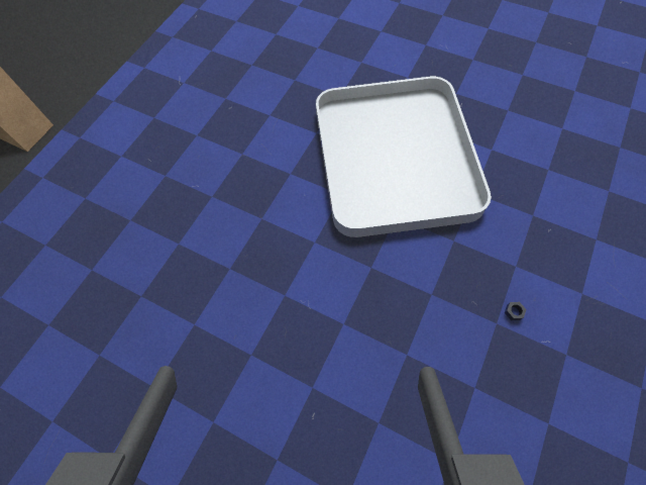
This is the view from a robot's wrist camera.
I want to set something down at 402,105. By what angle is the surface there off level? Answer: roughly 0°
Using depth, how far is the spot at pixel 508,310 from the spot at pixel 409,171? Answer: roughly 11cm
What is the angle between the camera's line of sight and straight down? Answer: roughly 25°
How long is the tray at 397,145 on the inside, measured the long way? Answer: roughly 11cm
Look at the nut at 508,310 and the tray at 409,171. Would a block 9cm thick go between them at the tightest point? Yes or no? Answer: no
